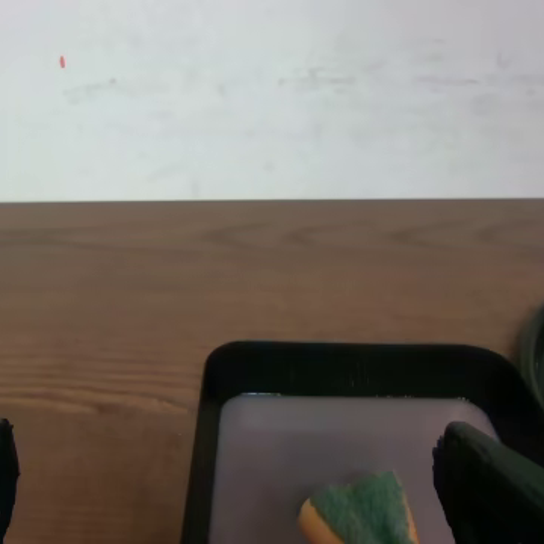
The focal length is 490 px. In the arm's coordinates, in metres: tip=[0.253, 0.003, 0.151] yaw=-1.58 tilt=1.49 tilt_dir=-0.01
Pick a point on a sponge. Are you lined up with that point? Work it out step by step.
Sponge: pixel (355, 514)
Where the gripper would land if it went straight down: below the image
Offset right in the image: about 0.057 m
Offset up in the image: about 0.068 m
Image right, in the arm's axes = (cos(yaw), sin(yaw)) = (cos(-1.58), sin(-1.58)) = (-0.009, -1.000)
Image up, in the arm's axes = (-sin(yaw), cos(yaw)) = (1.000, -0.009)
Move = offset right * image right + offset up * image up = 0.057 * (-0.009, -1.000) + 0.068 * (1.000, -0.009) = (0.067, -0.058) m
Target = tip + move = (0.253, 0.003) + (0.067, -0.058) = (0.320, -0.055) m
Length of the move = sqrt(0.067^2 + (-0.058)^2) = 0.089 m
Lined up (within 0.02 m)? 0.089 >= 0.02, so no
